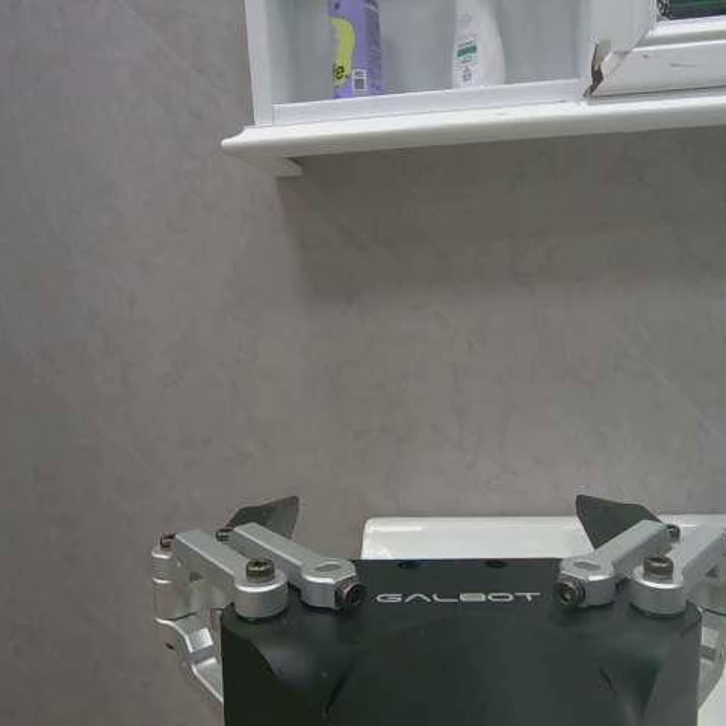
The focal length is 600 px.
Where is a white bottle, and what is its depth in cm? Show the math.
Position in the image: (477, 56)
Edge pixels: (456, 43), (501, 43)
Size in pixels = 501 - 456 = 45 px
Actual size: about 3.8 cm
Depth = focal length * actual size / size in pixels = 600 * 3.8 / 45 = 50.7 cm
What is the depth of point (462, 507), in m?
0.63
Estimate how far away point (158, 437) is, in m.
0.67
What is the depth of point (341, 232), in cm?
60.1
